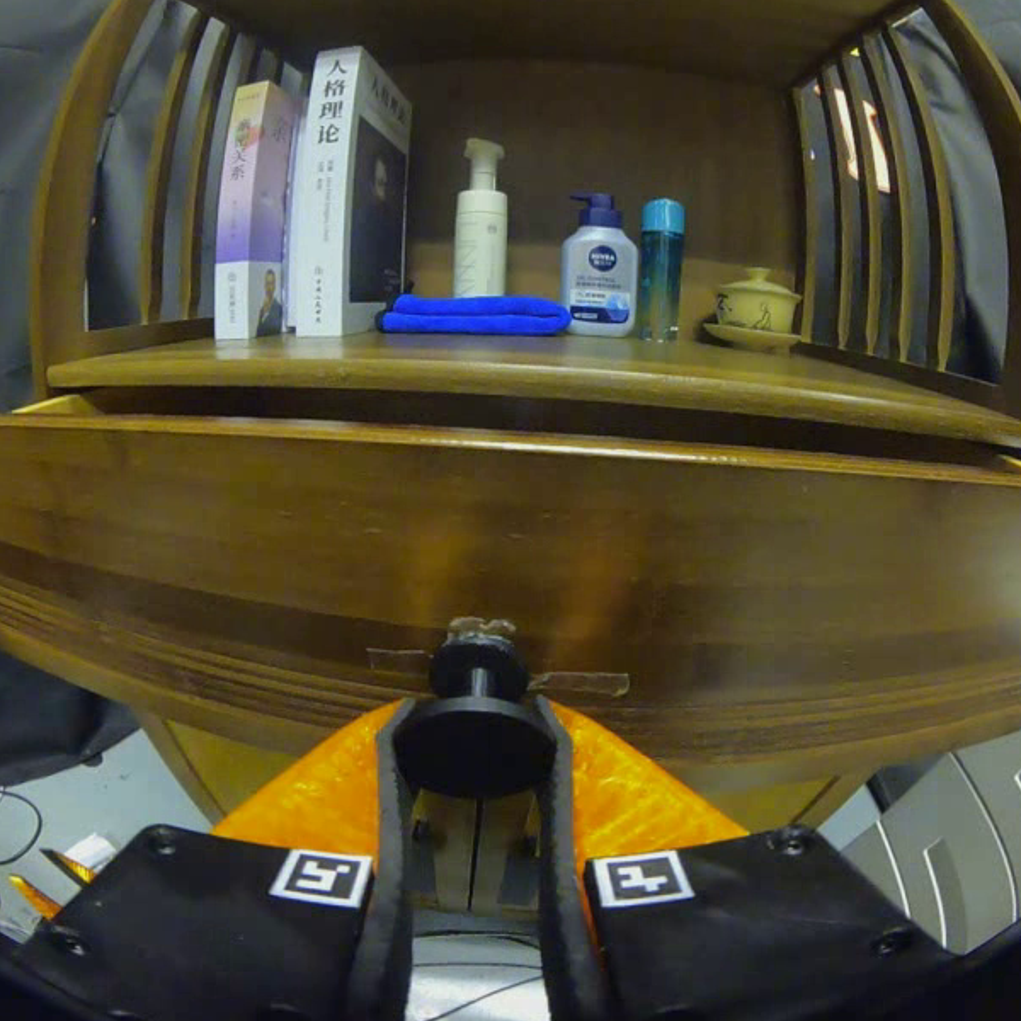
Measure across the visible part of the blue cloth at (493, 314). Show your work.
True span ≈ 13.3 cm
Endpoints: (385, 313), (569, 316)
Apparent span = √((569 − 385)² + (316 − 313)²) = 184 px
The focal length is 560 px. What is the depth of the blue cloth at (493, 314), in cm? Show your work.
Distance from the camera = focal length × true span / apparent span = 560 × 13.3 / 184 = 40.5 cm
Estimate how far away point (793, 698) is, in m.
0.15
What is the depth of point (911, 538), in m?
0.13
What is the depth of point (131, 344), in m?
0.31
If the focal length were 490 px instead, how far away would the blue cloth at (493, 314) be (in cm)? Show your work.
Distance from the camera = focal length × true span / apparent span = 490 × 13.3 / 184 = 35.4 cm
